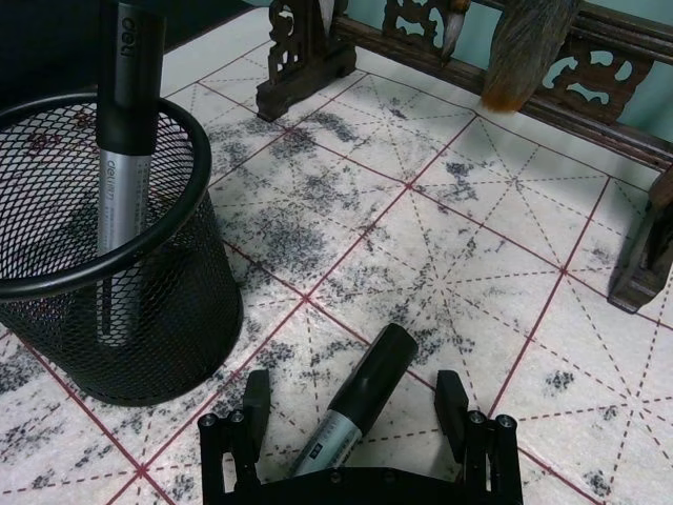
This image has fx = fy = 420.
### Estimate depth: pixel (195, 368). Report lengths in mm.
175

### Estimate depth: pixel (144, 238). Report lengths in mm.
108

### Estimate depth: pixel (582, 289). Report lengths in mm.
218

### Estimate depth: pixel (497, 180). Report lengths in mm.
267

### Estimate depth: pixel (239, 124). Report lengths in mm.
298

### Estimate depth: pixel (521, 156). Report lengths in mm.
282

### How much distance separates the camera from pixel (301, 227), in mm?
240

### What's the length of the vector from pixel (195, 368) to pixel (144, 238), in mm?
86

